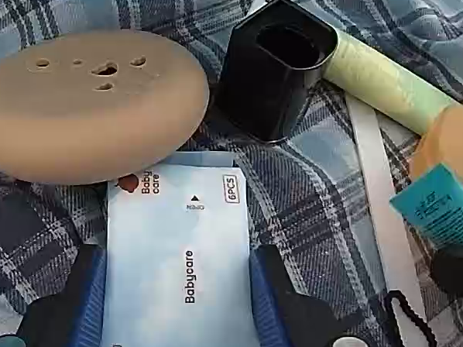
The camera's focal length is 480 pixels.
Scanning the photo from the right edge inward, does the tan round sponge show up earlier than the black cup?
no
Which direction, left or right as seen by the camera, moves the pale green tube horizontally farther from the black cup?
right
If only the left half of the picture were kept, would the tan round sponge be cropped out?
no
